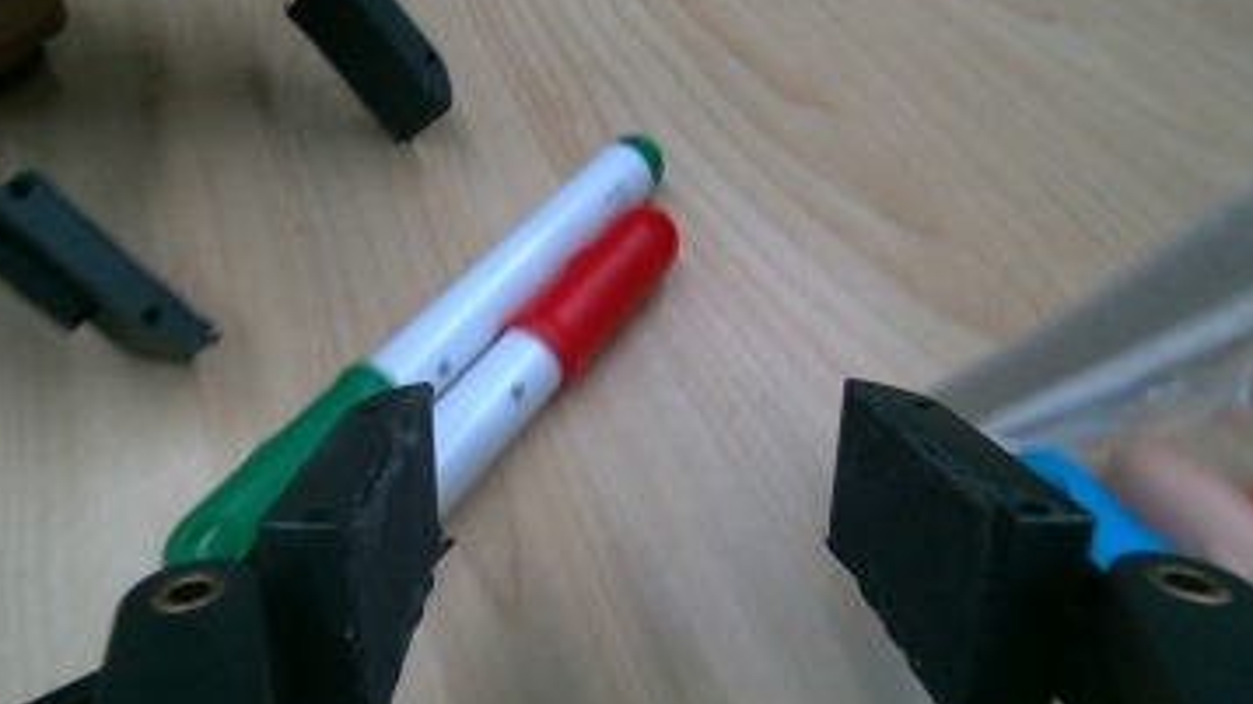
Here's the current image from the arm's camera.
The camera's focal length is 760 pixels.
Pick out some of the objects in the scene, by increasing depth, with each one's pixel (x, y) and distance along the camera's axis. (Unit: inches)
1. blue marker: [1118, 534], 4.9 in
2. green marker: [460, 327], 5.6 in
3. red marker: [593, 295], 5.9 in

